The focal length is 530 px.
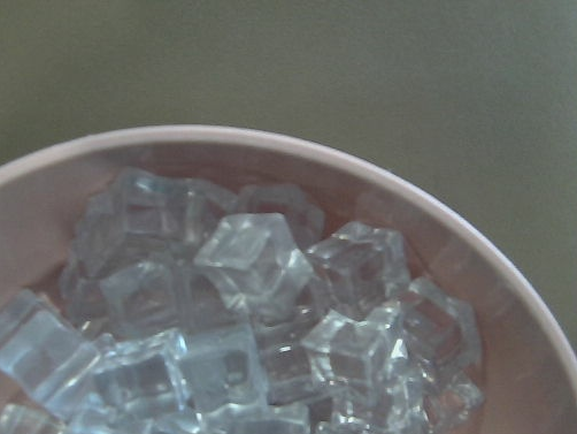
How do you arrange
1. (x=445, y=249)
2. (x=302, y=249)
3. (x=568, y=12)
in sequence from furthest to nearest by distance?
(x=568, y=12) → (x=302, y=249) → (x=445, y=249)

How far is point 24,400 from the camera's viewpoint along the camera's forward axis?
0.19 m

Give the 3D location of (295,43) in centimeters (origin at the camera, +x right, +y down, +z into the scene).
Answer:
(0.3, -6.7, 20.8)

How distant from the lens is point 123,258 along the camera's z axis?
16.1 cm

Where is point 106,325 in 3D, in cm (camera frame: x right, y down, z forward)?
(-5.8, 3.5, 16.8)

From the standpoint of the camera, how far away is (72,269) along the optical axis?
17.2cm

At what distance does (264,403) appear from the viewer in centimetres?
16.3

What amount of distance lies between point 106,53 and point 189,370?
0.420ft

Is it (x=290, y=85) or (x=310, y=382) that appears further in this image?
(x=290, y=85)

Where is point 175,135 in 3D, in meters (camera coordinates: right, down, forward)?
(-0.025, -0.018, 0.115)

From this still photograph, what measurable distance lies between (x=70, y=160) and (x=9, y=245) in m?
0.05

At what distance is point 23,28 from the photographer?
20.9 centimetres

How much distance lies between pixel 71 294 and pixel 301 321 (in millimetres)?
76

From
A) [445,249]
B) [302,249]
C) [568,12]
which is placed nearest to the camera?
[445,249]

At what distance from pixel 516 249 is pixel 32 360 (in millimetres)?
183

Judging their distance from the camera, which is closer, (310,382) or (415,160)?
(310,382)

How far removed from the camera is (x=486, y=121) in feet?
0.69

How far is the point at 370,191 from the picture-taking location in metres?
0.13

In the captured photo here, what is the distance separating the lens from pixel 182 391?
161mm

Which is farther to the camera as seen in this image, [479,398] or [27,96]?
[27,96]

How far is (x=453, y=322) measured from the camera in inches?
6.42

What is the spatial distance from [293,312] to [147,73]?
115 millimetres

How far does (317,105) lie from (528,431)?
13.4 cm
